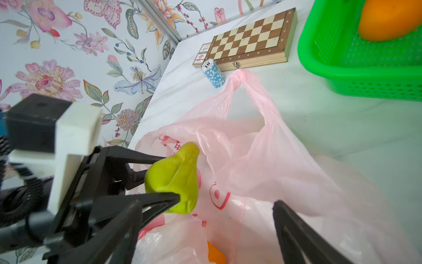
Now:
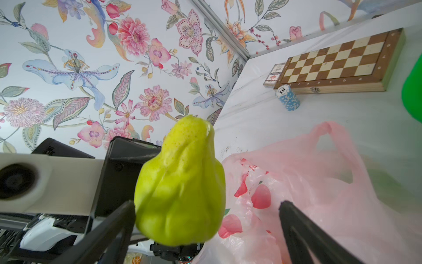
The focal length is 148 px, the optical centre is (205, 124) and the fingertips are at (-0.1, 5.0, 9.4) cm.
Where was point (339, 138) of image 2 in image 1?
[251, 84]
